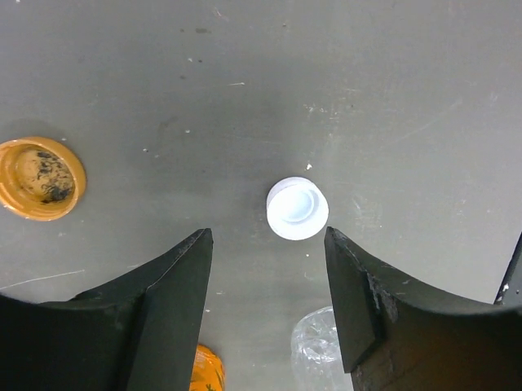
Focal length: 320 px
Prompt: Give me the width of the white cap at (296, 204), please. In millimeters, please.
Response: approximately 31mm

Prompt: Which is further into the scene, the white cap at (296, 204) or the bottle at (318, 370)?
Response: the bottle

